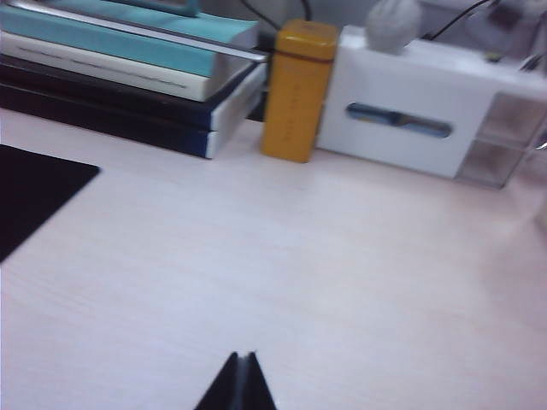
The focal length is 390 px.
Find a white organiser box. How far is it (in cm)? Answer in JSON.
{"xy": [438, 110], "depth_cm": 42.7}
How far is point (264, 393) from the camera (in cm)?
8.0
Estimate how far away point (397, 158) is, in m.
0.467
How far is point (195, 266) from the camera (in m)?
0.292
